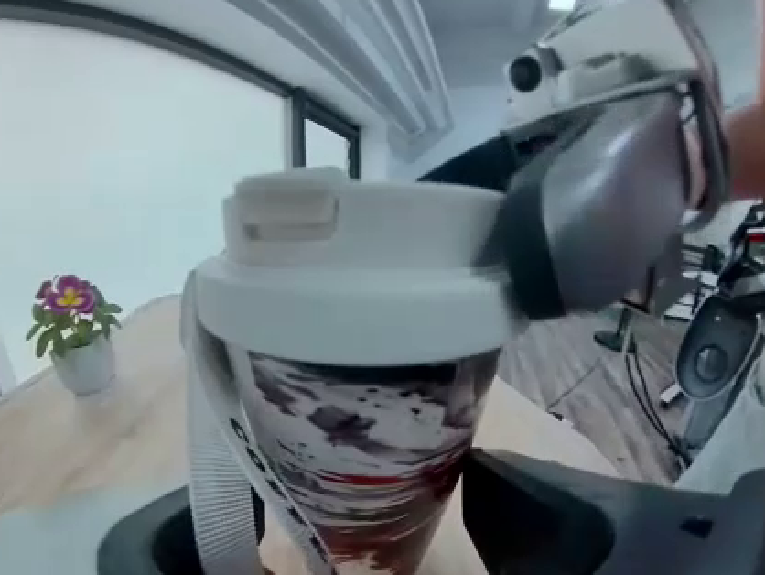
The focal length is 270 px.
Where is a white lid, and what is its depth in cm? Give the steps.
Position in the image: (335, 255)
Endpoints: (359, 182), (359, 365)
Apparent span = 365 − 182 = 183 px
Actual span ≈ 3.3 cm
Depth = focal length × actual span ÷ apparent span = 270 × 3.3 ÷ 183 = 4.9 cm
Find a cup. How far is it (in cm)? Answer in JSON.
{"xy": [366, 444], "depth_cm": 6.2}
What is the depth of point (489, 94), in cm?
236.9
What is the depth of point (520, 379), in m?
1.816
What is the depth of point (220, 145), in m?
1.097
